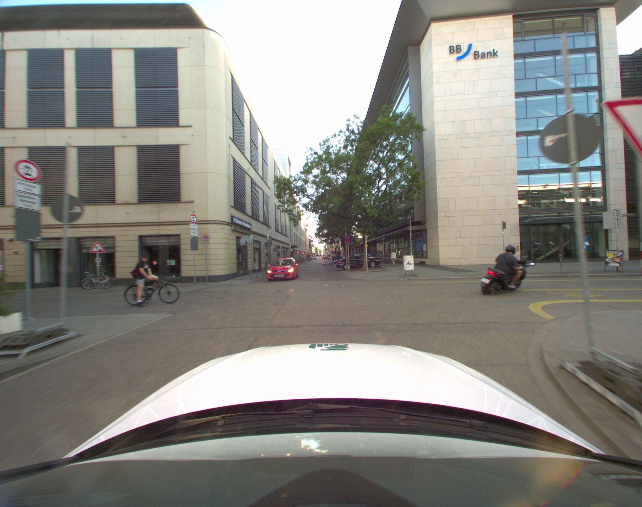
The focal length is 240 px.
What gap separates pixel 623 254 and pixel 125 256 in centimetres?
3084

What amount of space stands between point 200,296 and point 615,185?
3159 centimetres

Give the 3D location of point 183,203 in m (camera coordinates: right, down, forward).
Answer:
(-10.02, -3.41, 16.94)

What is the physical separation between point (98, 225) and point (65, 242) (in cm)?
1611

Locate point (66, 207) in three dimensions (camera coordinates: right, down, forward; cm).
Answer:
(-551, -94, 512)

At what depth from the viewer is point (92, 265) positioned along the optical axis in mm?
18690

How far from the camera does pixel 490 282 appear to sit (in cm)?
764

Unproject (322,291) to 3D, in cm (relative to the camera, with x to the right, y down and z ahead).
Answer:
(-13, 155, 966)

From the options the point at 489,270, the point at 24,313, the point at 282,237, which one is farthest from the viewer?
the point at 282,237

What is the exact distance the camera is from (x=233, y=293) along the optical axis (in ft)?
32.5

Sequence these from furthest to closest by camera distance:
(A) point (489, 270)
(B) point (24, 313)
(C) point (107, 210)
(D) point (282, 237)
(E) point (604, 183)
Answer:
1. (D) point (282, 237)
2. (E) point (604, 183)
3. (C) point (107, 210)
4. (A) point (489, 270)
5. (B) point (24, 313)

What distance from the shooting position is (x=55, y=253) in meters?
17.8

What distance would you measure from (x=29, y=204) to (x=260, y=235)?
66.8ft

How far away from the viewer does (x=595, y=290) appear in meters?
8.14

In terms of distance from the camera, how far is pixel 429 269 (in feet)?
58.2

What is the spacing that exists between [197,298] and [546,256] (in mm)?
31092

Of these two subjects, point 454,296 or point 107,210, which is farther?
point 107,210

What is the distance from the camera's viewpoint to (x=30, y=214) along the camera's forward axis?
6926 mm

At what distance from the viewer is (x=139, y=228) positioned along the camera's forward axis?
1698cm

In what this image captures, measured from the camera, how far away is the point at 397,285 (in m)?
10.8

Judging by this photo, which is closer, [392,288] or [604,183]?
[392,288]

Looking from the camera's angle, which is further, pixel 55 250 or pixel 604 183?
pixel 604 183

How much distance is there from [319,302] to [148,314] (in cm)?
498
